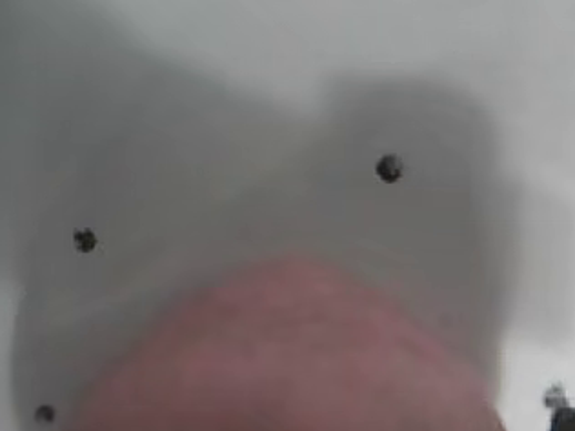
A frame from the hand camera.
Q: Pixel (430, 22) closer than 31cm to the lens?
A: Yes.
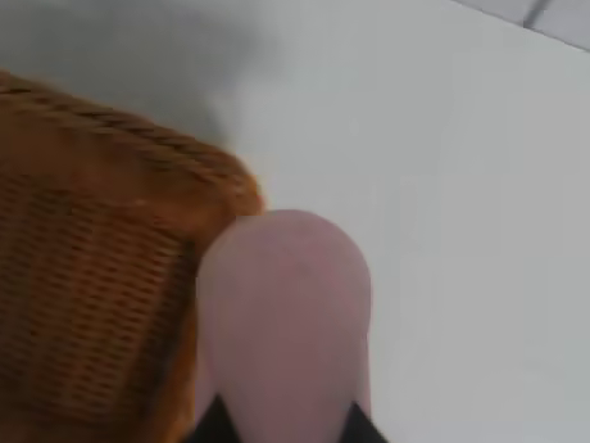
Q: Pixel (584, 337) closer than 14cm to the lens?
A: No.
